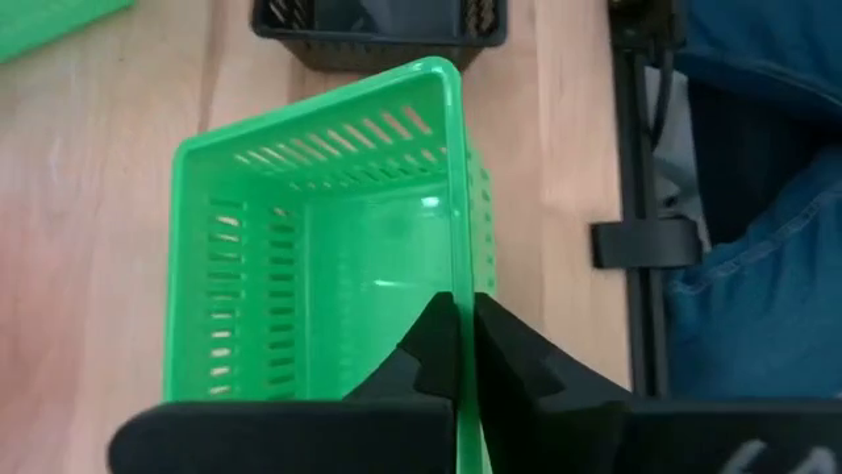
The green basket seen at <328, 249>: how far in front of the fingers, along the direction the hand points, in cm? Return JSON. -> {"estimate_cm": 8.1}
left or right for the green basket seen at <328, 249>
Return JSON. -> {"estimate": "left"}
